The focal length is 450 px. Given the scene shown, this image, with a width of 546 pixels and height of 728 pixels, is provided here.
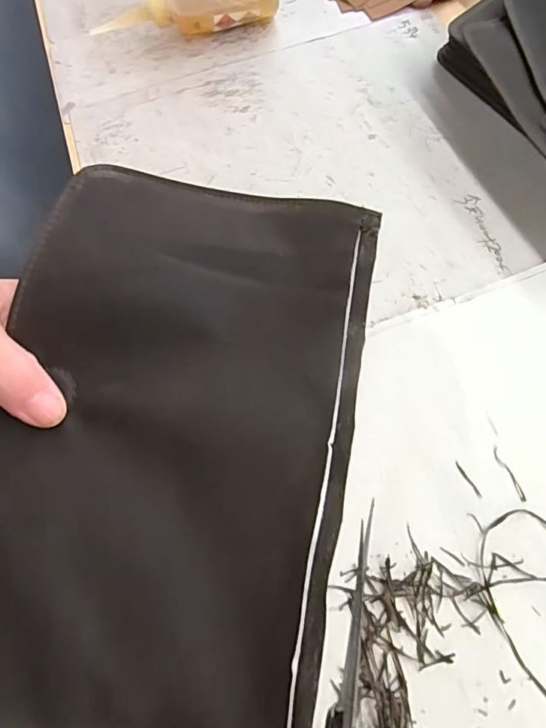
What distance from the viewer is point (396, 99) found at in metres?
0.377

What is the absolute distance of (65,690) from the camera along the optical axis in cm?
17.2

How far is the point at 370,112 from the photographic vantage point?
1.223ft

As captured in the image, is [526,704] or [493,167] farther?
[493,167]

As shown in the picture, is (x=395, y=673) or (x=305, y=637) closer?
(x=305, y=637)

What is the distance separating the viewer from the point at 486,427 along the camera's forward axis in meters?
0.291

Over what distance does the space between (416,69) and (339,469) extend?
0.390m

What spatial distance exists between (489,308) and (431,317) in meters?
0.042

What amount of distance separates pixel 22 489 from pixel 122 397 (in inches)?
1.89

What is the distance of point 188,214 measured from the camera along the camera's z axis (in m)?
0.214

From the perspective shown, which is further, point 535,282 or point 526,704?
point 535,282

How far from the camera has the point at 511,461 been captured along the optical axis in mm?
283

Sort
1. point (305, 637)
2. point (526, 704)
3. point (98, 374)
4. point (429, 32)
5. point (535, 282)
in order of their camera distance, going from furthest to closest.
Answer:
point (429, 32), point (535, 282), point (526, 704), point (98, 374), point (305, 637)

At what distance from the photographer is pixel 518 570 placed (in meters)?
0.267

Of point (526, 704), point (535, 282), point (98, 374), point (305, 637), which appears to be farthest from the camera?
point (535, 282)

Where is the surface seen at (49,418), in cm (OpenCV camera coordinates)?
(-9.0, 2.0, 19.2)

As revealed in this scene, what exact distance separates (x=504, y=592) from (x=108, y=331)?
0.821 feet

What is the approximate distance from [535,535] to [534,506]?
15 mm

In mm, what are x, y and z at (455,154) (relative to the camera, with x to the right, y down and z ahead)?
(155, -179, 358)

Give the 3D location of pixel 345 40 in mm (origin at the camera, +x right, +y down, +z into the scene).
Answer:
(71, -317, 400)

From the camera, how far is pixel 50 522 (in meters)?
0.183

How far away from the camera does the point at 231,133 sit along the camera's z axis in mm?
375

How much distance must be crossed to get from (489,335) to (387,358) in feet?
0.241
